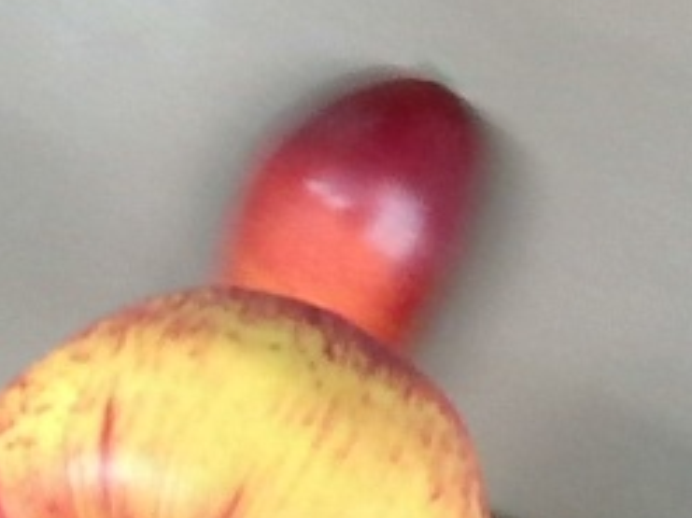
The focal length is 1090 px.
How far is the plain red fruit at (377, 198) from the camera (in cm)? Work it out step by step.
Real size ≈ 6.1 cm
Edge pixels: (262, 156), (464, 231)
Size in pixels = √((464 - 262)² + (231 - 156)²) = 215 px
Distance from the camera = focal length × real size / size in pixels = 1090 × 6.1 / 215 = 30.9 cm
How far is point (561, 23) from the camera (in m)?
0.34
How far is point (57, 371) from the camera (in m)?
0.12
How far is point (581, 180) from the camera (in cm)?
34.1
